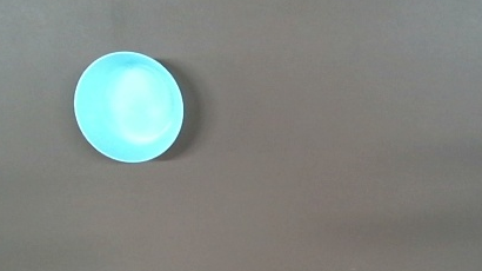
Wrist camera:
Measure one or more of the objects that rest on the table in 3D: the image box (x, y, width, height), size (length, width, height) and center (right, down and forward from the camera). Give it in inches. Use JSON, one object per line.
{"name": "light blue bowl", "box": [74, 52, 109, 111], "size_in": [4.7, 4.7, 1.0], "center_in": [-5.0, -1.2, 21.2]}

